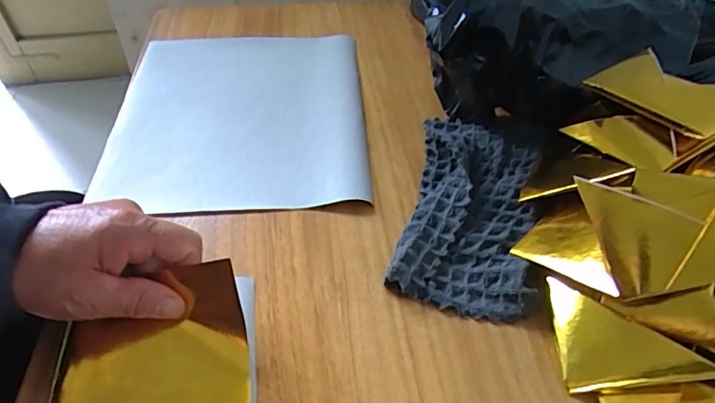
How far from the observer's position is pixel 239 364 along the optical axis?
26.0cm

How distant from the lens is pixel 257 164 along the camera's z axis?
1.341 feet

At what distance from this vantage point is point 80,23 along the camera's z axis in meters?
1.113

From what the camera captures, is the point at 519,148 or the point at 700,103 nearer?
the point at 700,103

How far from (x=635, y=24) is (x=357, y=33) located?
26.9 cm

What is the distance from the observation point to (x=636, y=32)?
410 mm

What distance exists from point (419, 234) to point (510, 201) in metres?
0.072

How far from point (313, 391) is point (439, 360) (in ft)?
0.247

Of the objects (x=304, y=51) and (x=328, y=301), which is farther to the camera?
(x=304, y=51)

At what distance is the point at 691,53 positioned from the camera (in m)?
0.410

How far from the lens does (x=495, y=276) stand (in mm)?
319

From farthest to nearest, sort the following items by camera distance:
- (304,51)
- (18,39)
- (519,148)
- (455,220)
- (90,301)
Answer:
(18,39), (304,51), (519,148), (455,220), (90,301)

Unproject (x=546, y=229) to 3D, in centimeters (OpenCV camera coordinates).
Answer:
(12.7, 1.9, 33.3)

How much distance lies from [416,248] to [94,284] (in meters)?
0.193

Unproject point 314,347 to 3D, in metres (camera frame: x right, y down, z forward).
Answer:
(-0.025, 0.087, 0.295)

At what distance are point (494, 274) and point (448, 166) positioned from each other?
10.9cm

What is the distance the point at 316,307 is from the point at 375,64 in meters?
0.287

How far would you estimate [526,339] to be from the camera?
301mm

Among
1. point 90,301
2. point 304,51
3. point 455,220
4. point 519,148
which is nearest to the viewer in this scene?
point 90,301

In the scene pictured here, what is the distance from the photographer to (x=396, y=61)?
50.5cm

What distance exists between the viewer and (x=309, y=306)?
0.315m

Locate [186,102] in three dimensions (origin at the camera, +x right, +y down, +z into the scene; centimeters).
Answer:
(-15.6, -9.0, 45.2)

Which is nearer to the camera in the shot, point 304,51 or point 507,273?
point 507,273
